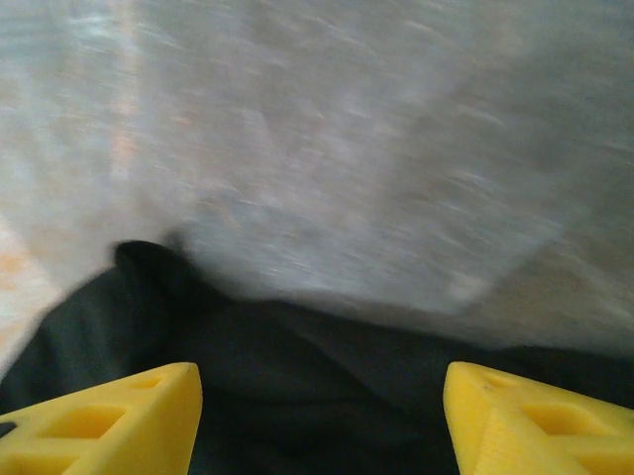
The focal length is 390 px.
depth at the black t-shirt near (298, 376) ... 11.9 cm
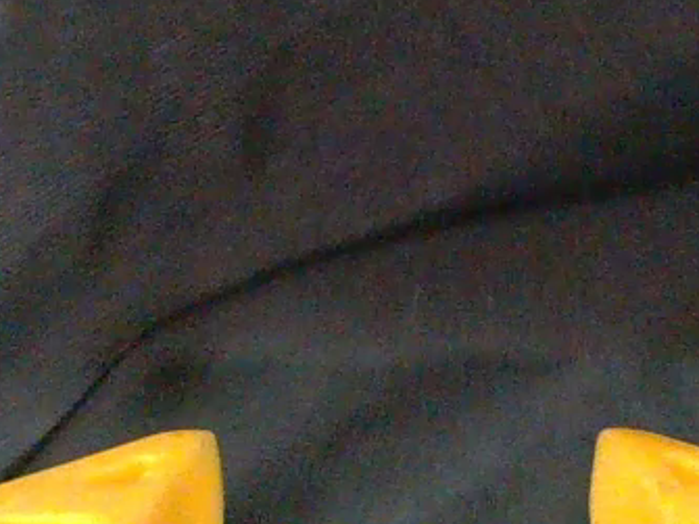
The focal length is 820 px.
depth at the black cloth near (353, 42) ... 9.6 cm
